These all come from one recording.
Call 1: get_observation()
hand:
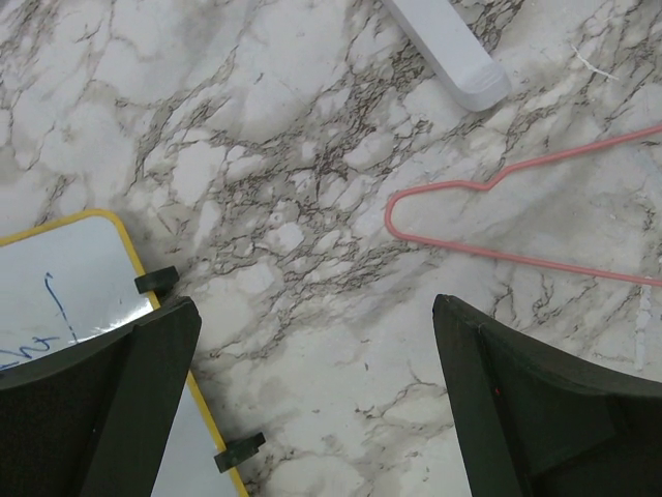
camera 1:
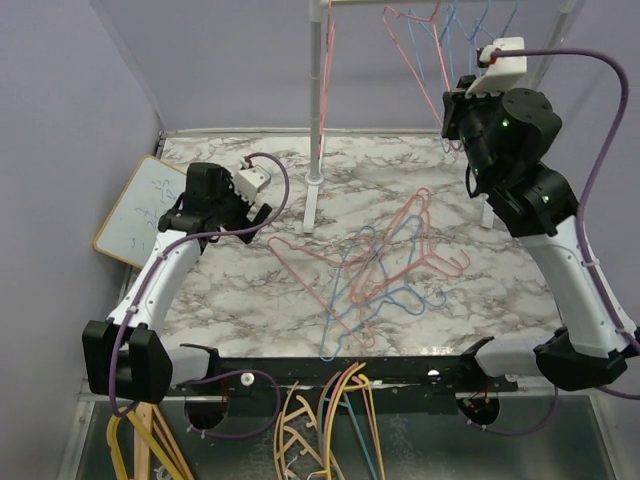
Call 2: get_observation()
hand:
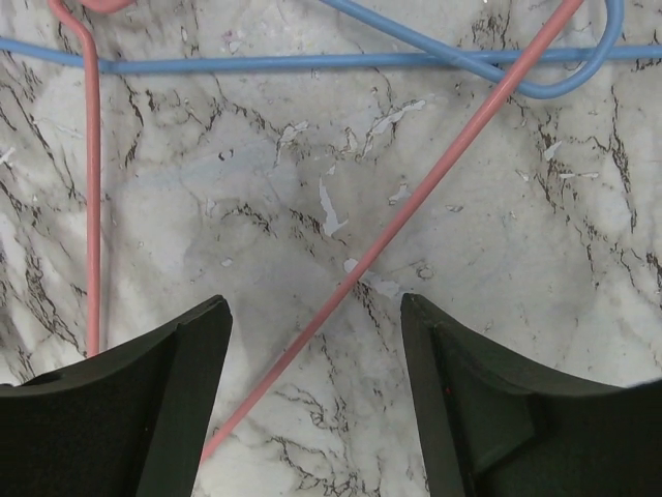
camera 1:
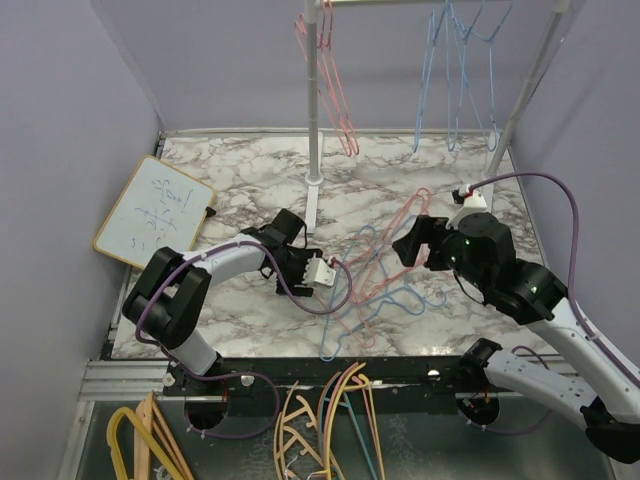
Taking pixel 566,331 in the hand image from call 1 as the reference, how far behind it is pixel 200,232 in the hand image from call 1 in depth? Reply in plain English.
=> Something like 5.7 cm.
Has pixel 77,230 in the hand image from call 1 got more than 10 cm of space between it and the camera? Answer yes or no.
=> yes
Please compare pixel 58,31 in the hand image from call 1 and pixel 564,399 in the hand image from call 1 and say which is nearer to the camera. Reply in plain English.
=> Pixel 564,399 in the hand image from call 1 sits closer.
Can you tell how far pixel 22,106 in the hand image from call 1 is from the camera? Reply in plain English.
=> 37.3 cm from the camera.
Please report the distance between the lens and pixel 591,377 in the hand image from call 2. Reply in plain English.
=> Estimated at 15.3 cm.
